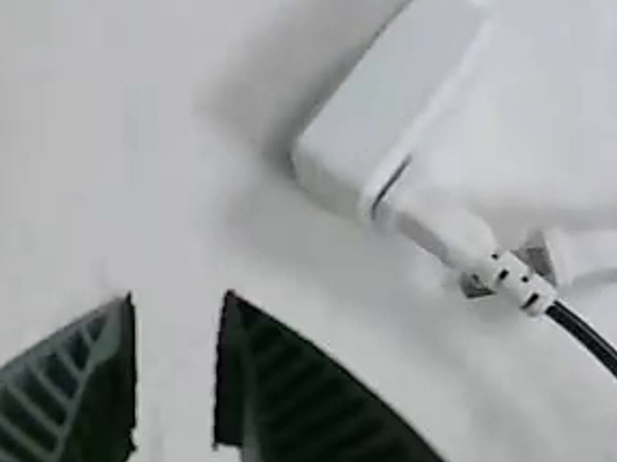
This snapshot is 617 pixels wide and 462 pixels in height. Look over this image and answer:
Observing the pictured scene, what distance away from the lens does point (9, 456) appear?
0.319 feet

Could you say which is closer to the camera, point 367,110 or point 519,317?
point 367,110

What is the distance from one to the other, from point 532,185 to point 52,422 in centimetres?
15.3

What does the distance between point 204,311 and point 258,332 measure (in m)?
0.104

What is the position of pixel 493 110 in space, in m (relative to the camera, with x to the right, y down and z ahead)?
(0.043, -0.028, 0.231)

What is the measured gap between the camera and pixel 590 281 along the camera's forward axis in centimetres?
23.1

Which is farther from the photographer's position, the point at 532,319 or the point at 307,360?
the point at 532,319

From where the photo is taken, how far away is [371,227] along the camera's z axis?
8.68 inches

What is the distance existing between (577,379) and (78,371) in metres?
0.148

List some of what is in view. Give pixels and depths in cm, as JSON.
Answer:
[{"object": "white connector", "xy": [386, 97], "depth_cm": 20.5}]

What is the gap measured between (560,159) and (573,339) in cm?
4.1

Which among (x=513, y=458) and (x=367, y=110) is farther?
(x=513, y=458)

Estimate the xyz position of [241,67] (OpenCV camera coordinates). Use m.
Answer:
(-0.016, -0.039, 0.228)

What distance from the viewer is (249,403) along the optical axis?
0.364ft

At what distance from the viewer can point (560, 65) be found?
232 millimetres

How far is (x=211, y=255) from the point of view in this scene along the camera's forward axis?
0.742 ft

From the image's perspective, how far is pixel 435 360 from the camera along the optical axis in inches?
9.00

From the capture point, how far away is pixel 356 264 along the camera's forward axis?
228 mm
